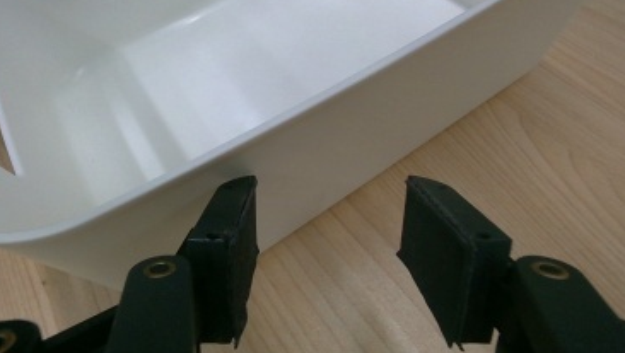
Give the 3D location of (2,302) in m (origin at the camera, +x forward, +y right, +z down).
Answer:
(0.168, -0.147, 0.060)

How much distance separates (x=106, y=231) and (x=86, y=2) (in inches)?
8.28

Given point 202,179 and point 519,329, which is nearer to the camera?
point 519,329

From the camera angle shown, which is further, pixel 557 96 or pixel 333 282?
pixel 557 96

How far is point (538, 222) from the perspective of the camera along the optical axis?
0.565 ft

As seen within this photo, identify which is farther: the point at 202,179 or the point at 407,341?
the point at 407,341

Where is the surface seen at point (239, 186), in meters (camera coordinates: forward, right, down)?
(0.091, -0.018, 0.003)

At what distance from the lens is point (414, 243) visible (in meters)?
0.094

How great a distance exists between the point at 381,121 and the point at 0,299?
7.59 inches

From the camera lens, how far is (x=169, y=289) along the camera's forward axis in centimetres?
6.0

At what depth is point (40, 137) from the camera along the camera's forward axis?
20.2 centimetres

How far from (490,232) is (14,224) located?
129 mm

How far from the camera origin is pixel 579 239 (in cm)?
16.7

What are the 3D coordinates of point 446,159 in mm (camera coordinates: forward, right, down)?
(192, 68, -9)

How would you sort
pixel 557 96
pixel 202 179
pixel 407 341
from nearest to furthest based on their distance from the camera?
pixel 202 179
pixel 407 341
pixel 557 96

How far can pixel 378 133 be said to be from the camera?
0.142m

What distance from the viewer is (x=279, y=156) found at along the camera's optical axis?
0.327ft

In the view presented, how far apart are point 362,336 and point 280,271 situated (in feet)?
0.146

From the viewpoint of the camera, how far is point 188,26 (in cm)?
25.7

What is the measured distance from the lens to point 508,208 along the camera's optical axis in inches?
6.94

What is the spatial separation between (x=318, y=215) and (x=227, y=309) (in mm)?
112

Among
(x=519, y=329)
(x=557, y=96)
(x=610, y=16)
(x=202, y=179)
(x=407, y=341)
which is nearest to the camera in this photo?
(x=519, y=329)

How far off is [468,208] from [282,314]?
104mm
